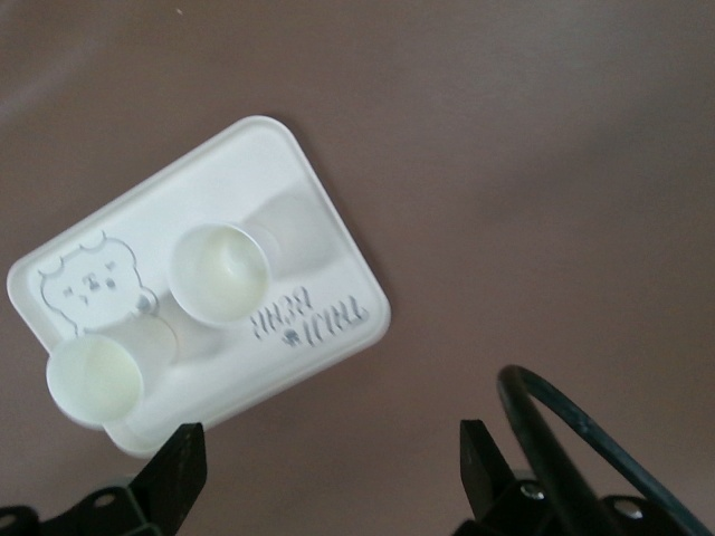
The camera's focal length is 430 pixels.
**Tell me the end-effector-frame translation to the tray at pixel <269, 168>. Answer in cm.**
Left by 6.4 cm / up by 12.2 cm / forward by 22.1 cm

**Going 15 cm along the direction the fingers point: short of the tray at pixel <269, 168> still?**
Yes

